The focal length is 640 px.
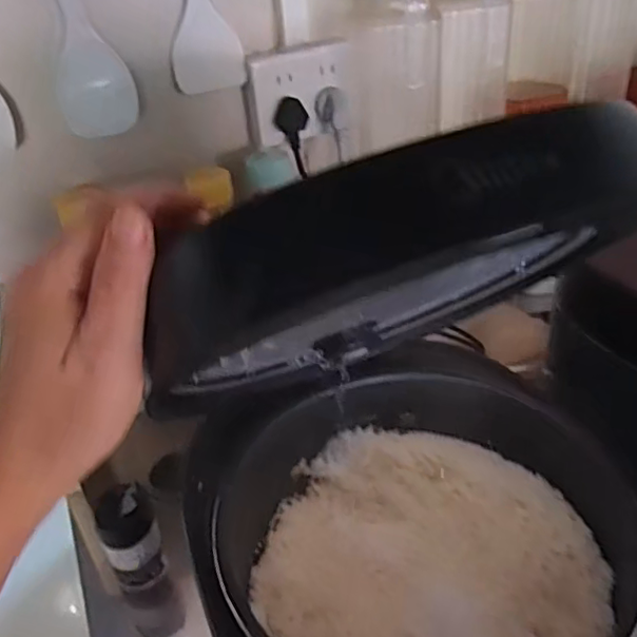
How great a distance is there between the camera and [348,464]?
467 millimetres

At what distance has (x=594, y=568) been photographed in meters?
0.38

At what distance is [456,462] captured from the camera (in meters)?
0.46

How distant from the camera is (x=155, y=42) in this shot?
0.58m

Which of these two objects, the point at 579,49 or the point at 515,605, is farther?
the point at 579,49

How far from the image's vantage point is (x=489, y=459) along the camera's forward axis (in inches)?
17.91

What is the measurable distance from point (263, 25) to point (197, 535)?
1.583ft

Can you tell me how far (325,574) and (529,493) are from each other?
0.479 feet

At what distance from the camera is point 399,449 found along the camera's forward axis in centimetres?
46.3

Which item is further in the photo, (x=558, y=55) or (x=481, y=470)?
(x=558, y=55)

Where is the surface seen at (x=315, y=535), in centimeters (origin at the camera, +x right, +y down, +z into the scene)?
(-0.2, 15.3, 45.9)

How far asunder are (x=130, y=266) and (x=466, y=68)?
0.52 m

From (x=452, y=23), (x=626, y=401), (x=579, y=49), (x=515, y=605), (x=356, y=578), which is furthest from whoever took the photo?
(x=579, y=49)

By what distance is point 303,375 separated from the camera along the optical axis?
1.462 feet

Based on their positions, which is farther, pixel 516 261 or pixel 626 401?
pixel 626 401

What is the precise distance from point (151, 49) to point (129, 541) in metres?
0.44

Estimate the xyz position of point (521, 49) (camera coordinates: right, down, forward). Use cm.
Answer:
(22.0, -29.3, 69.1)

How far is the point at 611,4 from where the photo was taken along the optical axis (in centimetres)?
66.1

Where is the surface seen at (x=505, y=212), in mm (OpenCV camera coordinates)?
(59, -34, 205)

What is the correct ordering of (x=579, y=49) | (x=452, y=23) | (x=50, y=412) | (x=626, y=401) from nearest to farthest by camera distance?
(x=50, y=412), (x=626, y=401), (x=452, y=23), (x=579, y=49)

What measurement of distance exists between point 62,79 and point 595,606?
1.850 ft

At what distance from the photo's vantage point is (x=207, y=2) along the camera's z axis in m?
0.57

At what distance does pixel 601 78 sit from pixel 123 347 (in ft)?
2.27
